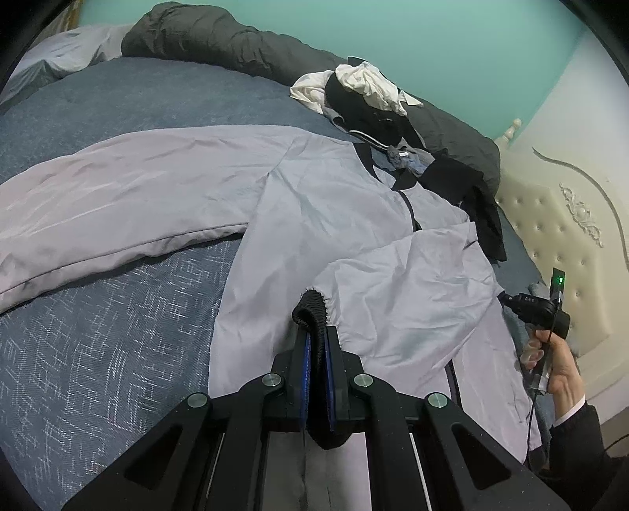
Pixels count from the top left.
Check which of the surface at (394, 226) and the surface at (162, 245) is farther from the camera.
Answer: The surface at (394, 226).
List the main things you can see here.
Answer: Bed, pale jacket, rolled grey bedding, piled clothes, padded headboard, black gripper, hand holding a device
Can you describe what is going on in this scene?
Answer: A pale jacket is spread out on a bed with a patterned blue-grey cover, and a black gripper is reaching over it. Grey bedding and a small pile of black and white clothes lie behind it, near a cream padded headboard. On the right, a person's hand holds a black device with a small green light.
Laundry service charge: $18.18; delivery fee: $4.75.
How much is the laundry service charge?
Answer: $18.18
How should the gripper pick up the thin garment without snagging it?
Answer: Pinch a fabric fold gently, avoiding the zip.
